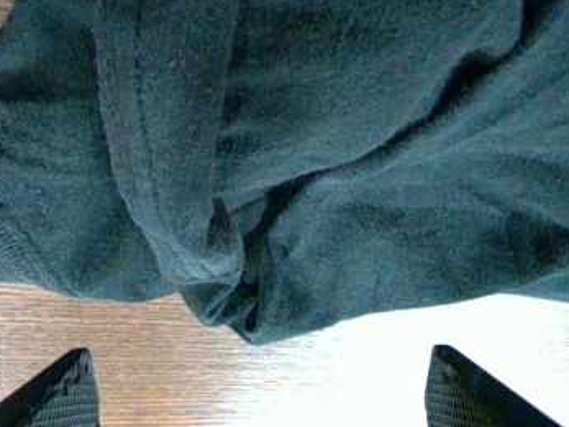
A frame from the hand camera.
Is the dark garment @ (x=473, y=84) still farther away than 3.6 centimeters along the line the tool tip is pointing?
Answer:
Yes
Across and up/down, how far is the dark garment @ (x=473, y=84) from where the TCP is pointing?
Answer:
Move 5.8 centimeters to the right and 3.3 centimeters up to align with the dark garment @ (x=473, y=84).
